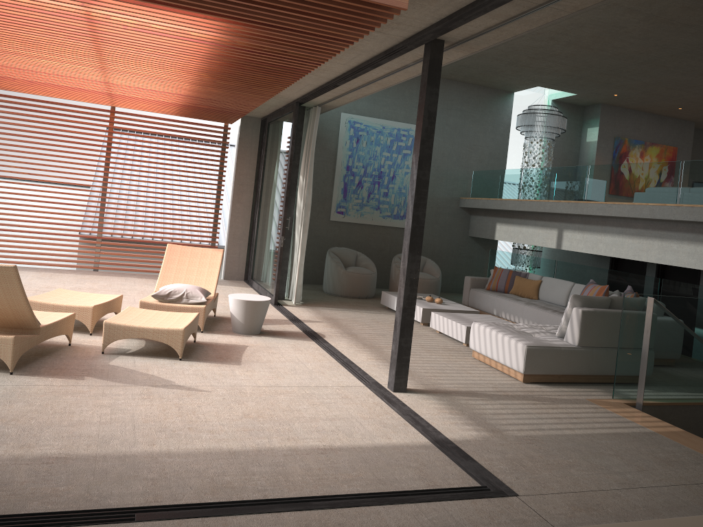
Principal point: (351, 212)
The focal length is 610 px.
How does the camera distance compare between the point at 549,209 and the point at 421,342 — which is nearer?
the point at 421,342

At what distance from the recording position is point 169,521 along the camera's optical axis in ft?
8.81

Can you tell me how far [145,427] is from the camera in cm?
376

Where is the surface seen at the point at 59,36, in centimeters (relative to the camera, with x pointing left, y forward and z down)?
(268, 557, -162)

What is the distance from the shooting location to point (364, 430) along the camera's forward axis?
13.5 ft

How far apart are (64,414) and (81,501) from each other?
116 centimetres

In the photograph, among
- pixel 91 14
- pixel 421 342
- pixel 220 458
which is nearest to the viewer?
pixel 220 458

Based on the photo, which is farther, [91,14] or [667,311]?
[667,311]

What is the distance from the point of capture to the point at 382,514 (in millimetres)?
2951

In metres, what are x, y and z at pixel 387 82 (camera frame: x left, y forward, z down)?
(-0.41, 6.90, -1.48)

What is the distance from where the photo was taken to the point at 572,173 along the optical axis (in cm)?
960

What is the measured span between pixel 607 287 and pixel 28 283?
7.75 meters

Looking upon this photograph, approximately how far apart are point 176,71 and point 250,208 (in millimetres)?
4650

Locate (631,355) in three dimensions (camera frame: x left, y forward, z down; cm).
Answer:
(-259, 561, 132)

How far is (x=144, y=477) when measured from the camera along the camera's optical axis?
10.2 ft

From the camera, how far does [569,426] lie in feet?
15.2

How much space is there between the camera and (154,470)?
10.5 feet

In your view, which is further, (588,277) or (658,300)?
(588,277)

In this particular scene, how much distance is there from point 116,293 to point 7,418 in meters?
4.80

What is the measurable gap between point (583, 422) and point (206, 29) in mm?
4305

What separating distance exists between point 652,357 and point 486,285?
14.5ft

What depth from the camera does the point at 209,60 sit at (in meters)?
5.93

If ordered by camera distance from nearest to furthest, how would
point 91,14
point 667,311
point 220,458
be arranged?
point 220,458
point 91,14
point 667,311
